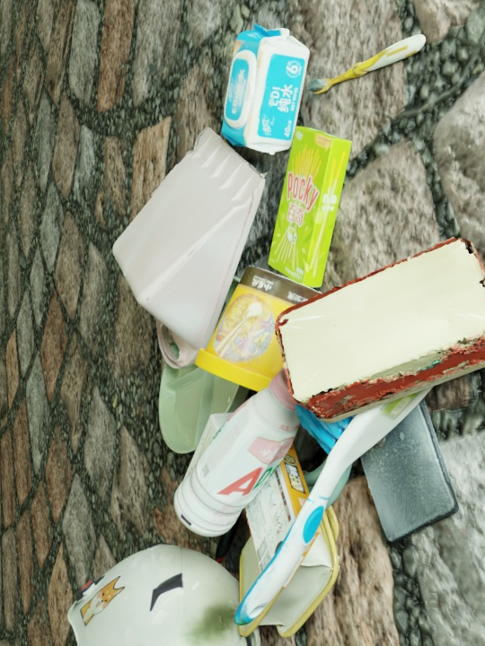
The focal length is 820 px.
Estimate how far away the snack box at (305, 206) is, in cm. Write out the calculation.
Edges: (324, 132), (293, 279)
True size: about 16.0 cm
Size in the image = sqrt((324 - 293)^2 + (279 - 132)^2) = 150 px
Depth = focal length * true size / size in the image = 820 * 16.0 / 150 = 87.5 cm
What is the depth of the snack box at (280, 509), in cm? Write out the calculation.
Edges: (293, 448), (262, 569)
True size: about 12.1 cm
Size in the image = sqrt((293 - 262)^2 + (569 - 448)^2) = 125 px
Depth = focal length * true size / size in the image = 820 * 12.1 / 125 = 79.4 cm
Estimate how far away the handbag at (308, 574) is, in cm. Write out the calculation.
Edges: (282, 467), (282, 635)
True size: about 18.0 cm
Size in the image = 635 - 467 = 168 px
Depth = focal length * true size / size in the image = 820 * 18.0 / 168 = 87.9 cm
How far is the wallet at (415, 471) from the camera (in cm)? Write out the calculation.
Edges: (414, 408), (450, 516)
True size: about 10.0 cm
Size in the image = sqrt((450 - 414)^2 + (516 - 408)^2) = 114 px
Depth = focal length * true size / size in the image = 820 * 10.0 / 114 = 71.9 cm
